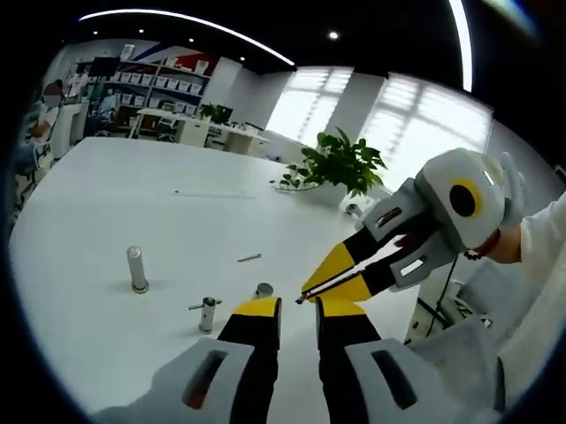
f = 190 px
| pixel <367, 135> z-depth | 97.5 inches |
| distance pixel <193, 145> to pixel <224, 83> | 122.1 inches |
| pixel <367, 135>–pixel <166, 278> distance | 114.1 inches |
| camera distance pixel <198, 169> minus pixel <176, 190> | 7.7 inches |
| pixel <298, 265>-pixel <193, 145> closer to camera | pixel <298, 265> |
| depth to pixel <166, 278> | 8.2 inches |
| depth reading for pixel <224, 83> | 159.6 inches |
